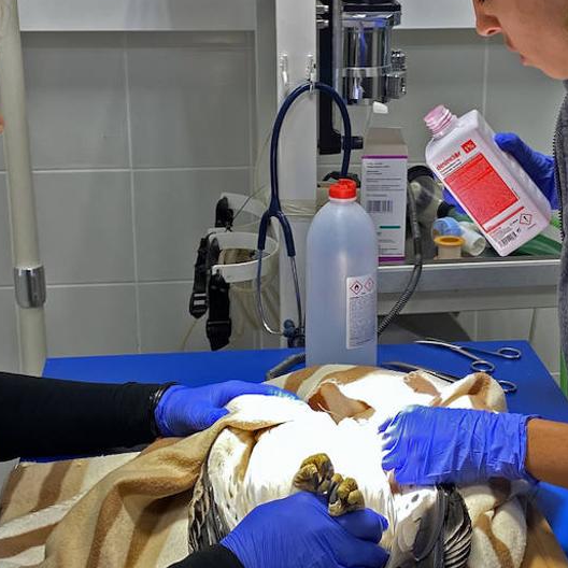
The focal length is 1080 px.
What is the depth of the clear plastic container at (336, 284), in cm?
150.4
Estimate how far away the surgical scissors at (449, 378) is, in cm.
153.5
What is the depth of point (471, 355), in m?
1.645
